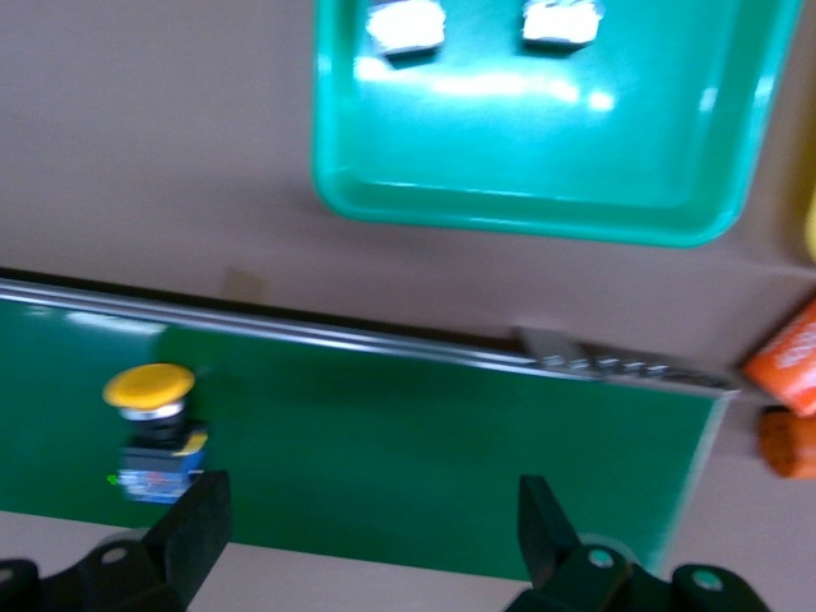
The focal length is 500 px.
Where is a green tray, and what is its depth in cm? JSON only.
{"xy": [625, 139], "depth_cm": 30.1}
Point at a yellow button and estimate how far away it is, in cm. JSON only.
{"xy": [145, 388], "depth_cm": 26.8}
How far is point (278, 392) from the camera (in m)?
0.285
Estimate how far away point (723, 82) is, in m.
0.285
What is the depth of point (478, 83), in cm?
29.4
